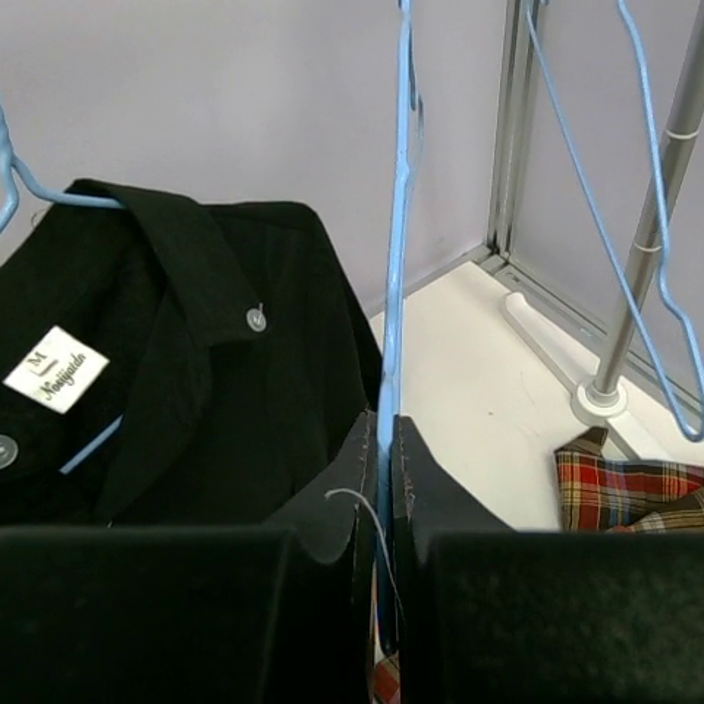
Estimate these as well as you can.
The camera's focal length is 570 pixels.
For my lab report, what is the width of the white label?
2.7 cm
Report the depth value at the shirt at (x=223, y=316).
25.7 cm
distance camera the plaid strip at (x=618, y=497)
56.7 cm
